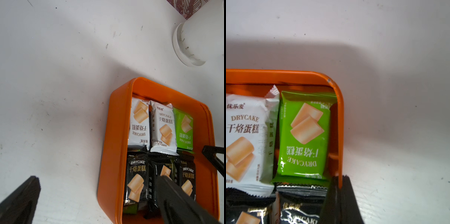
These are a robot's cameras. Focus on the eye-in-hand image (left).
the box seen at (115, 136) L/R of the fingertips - Right
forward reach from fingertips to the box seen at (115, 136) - 0.075 m
